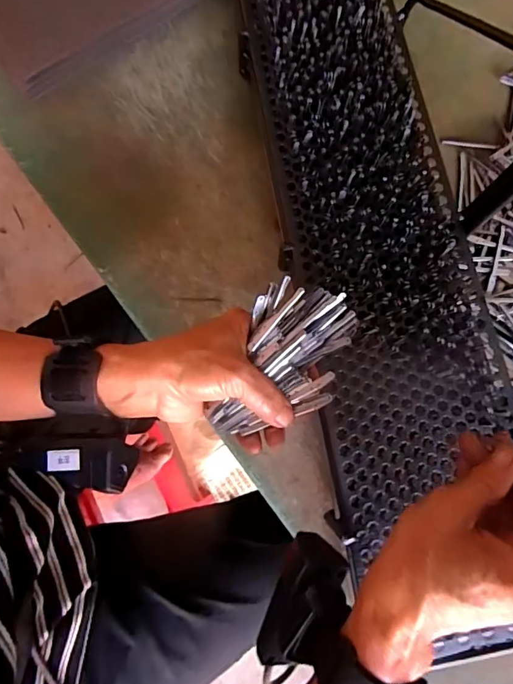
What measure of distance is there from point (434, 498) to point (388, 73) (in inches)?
13.41

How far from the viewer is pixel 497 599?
8.92 inches

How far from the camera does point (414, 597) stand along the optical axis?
0.798 ft

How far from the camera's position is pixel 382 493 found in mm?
349

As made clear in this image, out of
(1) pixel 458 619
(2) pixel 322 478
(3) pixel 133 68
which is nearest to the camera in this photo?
(1) pixel 458 619

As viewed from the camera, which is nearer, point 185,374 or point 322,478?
point 185,374

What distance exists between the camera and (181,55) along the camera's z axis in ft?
1.547

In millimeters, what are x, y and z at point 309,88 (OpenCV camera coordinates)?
(46, -219, 372)

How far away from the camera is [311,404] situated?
327 mm

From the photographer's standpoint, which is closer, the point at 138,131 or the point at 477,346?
the point at 477,346

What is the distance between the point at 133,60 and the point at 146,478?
2.014 feet

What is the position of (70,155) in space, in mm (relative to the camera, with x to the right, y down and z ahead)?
(-185, -186, 450)

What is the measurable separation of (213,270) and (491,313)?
0.265m

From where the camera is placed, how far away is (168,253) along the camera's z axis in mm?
443

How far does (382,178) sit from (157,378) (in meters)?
0.233

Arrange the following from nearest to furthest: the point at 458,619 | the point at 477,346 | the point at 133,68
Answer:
the point at 458,619 < the point at 477,346 < the point at 133,68

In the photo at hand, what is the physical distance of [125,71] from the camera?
0.460 metres

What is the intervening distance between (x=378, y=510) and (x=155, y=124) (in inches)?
16.11

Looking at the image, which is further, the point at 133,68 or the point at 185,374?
the point at 133,68

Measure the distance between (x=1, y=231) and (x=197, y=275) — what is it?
0.825 metres

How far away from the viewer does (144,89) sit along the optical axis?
1.516 ft

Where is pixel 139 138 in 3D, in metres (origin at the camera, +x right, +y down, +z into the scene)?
(-0.120, -0.209, 0.456)

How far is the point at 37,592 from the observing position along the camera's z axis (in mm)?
387
